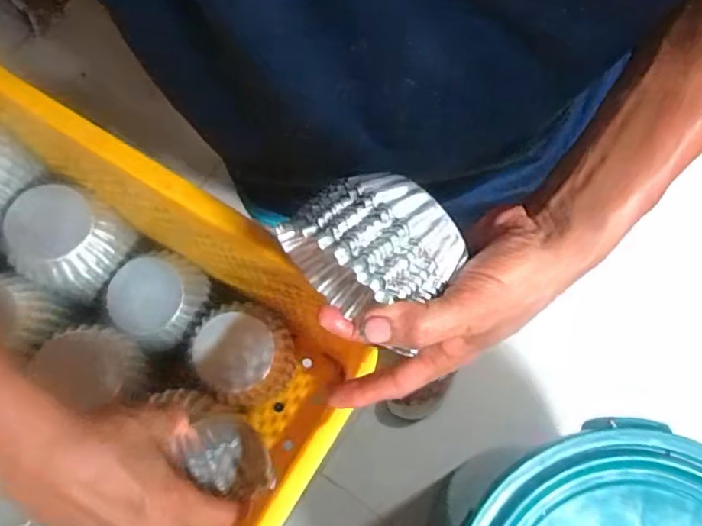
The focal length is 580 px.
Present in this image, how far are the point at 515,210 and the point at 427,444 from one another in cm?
91.5

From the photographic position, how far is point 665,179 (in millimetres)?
295

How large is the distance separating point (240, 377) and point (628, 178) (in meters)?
0.394

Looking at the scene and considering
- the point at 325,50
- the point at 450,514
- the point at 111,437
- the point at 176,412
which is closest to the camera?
the point at 325,50

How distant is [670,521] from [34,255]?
2.392 feet

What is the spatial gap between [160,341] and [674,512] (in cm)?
60.3

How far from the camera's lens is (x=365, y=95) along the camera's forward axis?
31.0 centimetres

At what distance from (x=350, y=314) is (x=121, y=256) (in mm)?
335

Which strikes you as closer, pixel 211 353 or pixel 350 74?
pixel 350 74

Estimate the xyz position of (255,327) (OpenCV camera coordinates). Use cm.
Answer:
(-9.2, 6.3, 56.8)

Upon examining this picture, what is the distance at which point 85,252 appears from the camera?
1.842ft

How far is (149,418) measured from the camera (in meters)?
0.382

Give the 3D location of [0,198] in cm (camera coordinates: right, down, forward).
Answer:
(-33.2, -6.1, 56.6)

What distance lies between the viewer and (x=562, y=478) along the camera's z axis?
26.02 inches

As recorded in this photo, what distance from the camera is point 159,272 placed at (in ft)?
1.953

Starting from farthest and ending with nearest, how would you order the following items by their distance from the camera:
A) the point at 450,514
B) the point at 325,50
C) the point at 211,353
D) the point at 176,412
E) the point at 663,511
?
1. the point at 450,514
2. the point at 663,511
3. the point at 211,353
4. the point at 176,412
5. the point at 325,50

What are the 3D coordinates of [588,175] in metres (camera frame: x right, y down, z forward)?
(0.128, -0.047, 0.307)

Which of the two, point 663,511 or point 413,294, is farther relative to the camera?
point 663,511

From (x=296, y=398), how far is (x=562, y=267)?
0.450m

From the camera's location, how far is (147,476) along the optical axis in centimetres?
35.4

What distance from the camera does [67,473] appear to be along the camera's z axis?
334 mm

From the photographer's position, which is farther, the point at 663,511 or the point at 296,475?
the point at 663,511

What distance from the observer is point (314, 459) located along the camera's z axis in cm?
38.6
